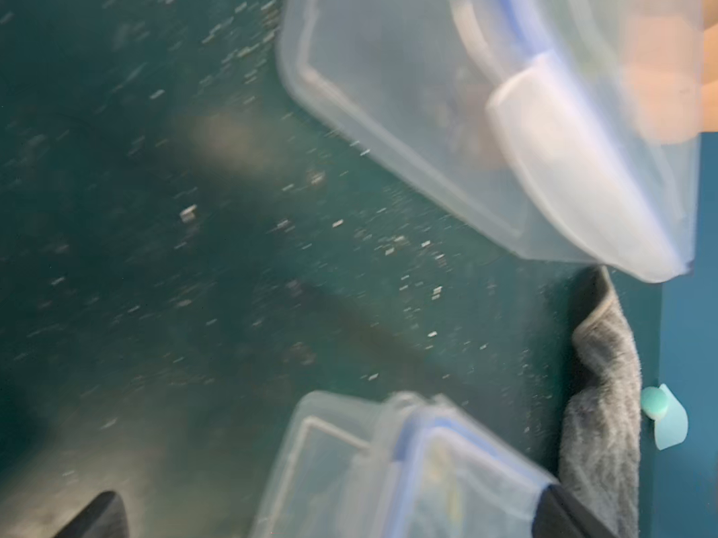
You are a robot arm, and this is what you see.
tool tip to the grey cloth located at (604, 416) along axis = 17 cm.
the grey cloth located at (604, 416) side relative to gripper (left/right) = Right.
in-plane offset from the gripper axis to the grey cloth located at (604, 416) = Right: 20 cm, then down: 16 cm.
